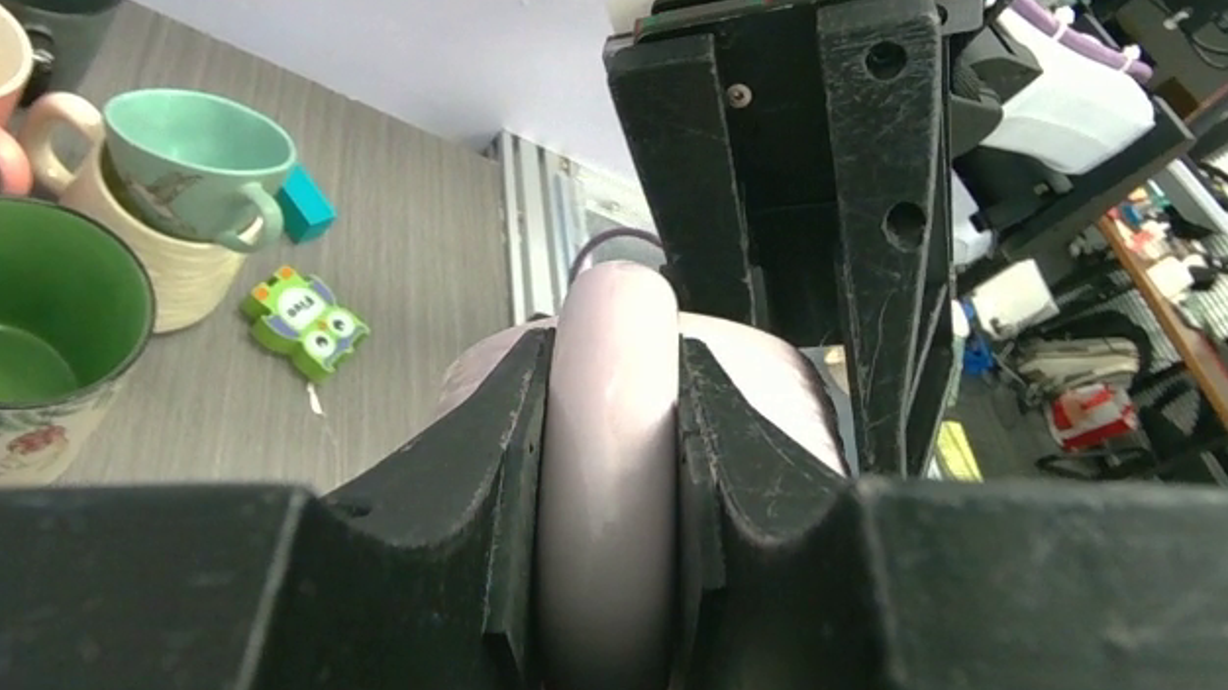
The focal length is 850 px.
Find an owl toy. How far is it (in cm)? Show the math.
Pixel: (305, 326)
Edge pixels: (260, 284), (342, 361)
Apparent size = sqrt((342 - 260)^2 + (361 - 284)^2) = 112 px
True size: about 6.9 cm
Depth = focal length * true size / apparent size = 850 * 6.9 / 112 = 52.4 cm
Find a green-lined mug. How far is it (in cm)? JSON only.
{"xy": [230, 149], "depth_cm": 47.1}
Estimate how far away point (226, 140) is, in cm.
47.1
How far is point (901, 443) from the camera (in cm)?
17.1
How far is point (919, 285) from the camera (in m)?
0.169
